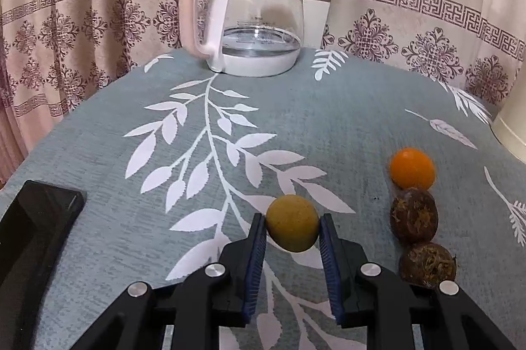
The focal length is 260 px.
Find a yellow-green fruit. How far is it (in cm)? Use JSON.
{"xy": [292, 220], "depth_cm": 11.4}
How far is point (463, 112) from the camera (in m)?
0.375
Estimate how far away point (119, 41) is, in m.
0.512
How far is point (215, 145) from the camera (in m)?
0.217
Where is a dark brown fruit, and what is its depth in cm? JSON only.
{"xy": [427, 264], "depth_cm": 13.4}
